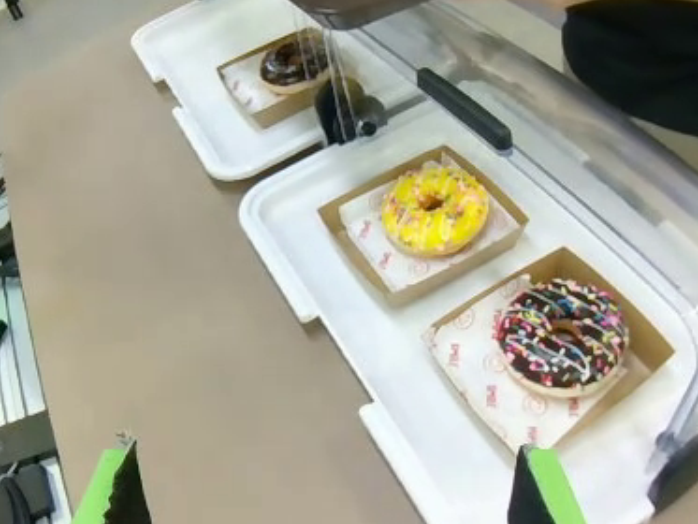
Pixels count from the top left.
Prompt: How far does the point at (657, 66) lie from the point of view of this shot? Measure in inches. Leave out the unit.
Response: 29.3

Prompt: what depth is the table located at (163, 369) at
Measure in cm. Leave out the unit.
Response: 57.3

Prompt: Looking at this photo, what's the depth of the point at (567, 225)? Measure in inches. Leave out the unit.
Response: 22.6

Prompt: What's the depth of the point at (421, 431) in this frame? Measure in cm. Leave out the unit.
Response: 48.1

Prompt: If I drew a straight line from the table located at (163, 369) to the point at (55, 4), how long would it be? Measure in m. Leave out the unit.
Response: 3.494

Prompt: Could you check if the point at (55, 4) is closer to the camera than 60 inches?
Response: Nope

